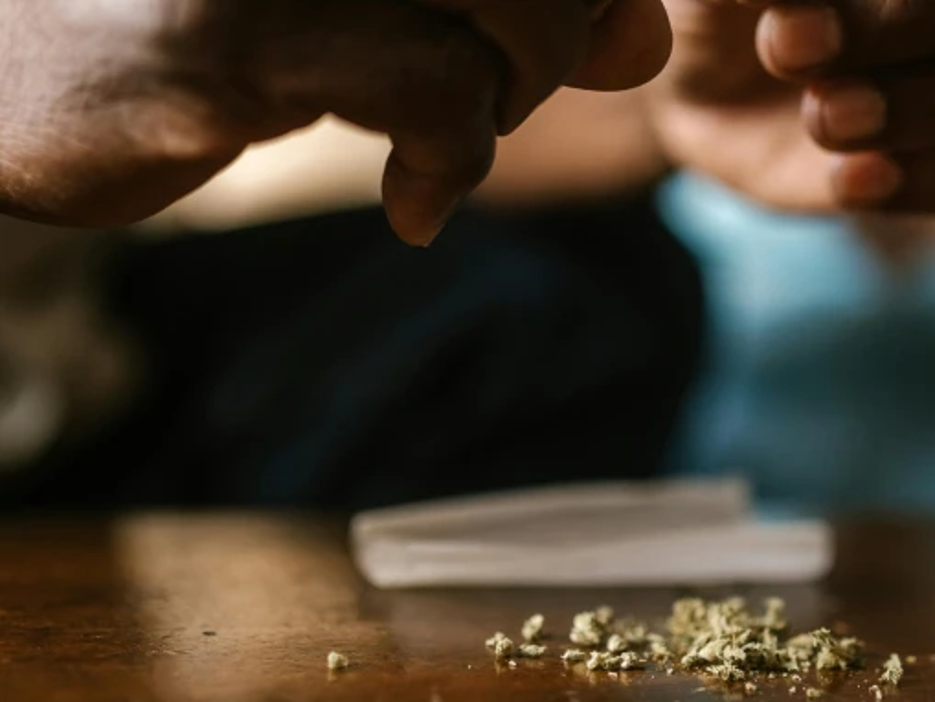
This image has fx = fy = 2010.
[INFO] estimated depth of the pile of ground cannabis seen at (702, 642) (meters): 0.399
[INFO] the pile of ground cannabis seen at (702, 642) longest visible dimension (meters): 0.080
